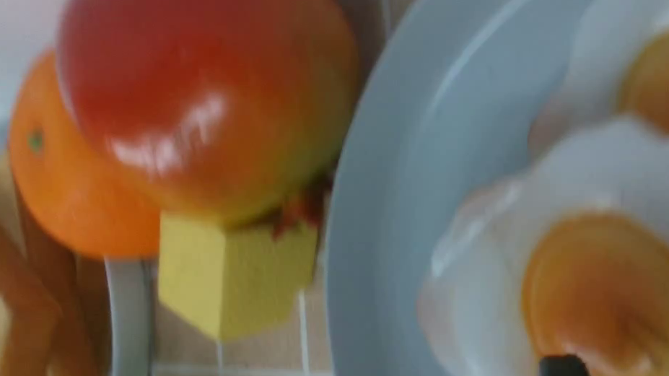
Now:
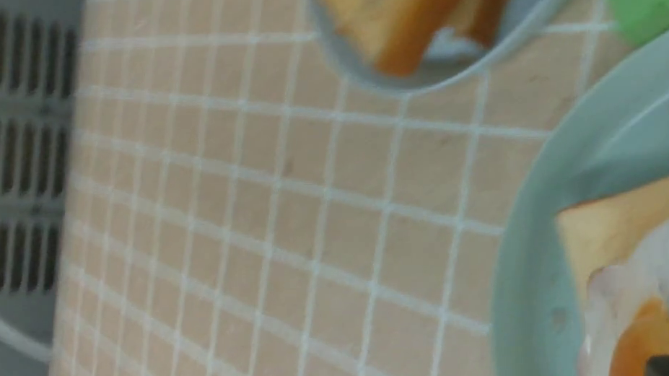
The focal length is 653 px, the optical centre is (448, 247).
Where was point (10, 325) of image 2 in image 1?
out of view
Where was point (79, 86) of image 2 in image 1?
out of view
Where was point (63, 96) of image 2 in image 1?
out of view
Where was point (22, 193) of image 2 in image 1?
out of view
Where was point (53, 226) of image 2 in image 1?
out of view
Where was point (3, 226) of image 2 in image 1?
out of view
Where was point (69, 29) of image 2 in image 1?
out of view
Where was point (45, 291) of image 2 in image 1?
out of view
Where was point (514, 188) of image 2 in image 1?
out of view
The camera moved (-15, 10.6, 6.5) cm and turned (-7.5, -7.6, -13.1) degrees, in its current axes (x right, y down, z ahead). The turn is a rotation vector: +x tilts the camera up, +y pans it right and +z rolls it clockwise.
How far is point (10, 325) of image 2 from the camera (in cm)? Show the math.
Same point in image 1: out of view, so can't triangulate
Estimated depth ≈ 68.4 cm
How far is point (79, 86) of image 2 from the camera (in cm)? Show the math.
Same point in image 1: out of view, so can't triangulate
Estimated depth ≈ 63.9 cm
